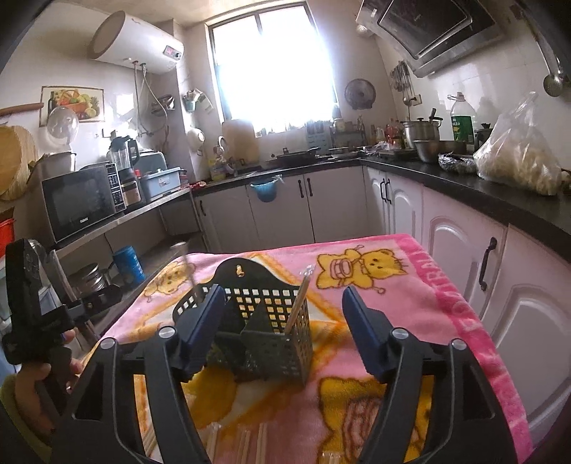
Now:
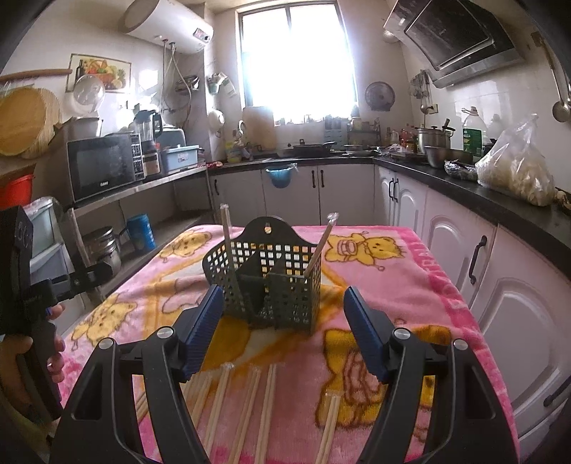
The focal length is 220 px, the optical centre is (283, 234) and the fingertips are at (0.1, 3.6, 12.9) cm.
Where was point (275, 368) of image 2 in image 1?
[265, 428]
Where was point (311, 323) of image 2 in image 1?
[302, 375]
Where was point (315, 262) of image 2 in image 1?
[300, 308]
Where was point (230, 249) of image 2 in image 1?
[201, 298]
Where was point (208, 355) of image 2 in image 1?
[194, 412]
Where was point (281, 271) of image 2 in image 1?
[262, 320]
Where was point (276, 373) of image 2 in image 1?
[266, 433]
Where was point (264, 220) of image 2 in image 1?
[235, 262]
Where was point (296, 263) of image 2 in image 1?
[278, 307]
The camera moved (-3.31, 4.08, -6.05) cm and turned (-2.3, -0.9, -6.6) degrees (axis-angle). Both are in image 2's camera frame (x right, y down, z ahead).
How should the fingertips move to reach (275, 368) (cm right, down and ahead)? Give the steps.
Match in image 1: (265, 428)
Lens distortion: too large to triangulate
Estimated depth ≈ 25.5 cm
Right of the camera ≈ -1.2 cm
Down from the camera ≈ 18.0 cm
From the fingertips = (right, down, depth) - fingertips = (-1.2, 18.0, 25.5) - (0.1, 3.6, 12.9) = (-1.3, 14.4, 12.6) cm
Is that point where the fingertips would close? no
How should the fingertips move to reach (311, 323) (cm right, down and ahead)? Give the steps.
Match in image 1: (302, 375)
Lens distortion: too large to triangulate
Estimated depth ≈ 30.2 cm
Right of the camera ≈ 4.0 cm
Down from the camera ≈ 13.0 cm
From the fingertips = (right, down, depth) - fingertips = (4.0, 13.0, 30.2) - (0.1, 3.6, 12.9) = (3.9, 9.4, 17.3) cm
Is that point where the fingertips would close? no
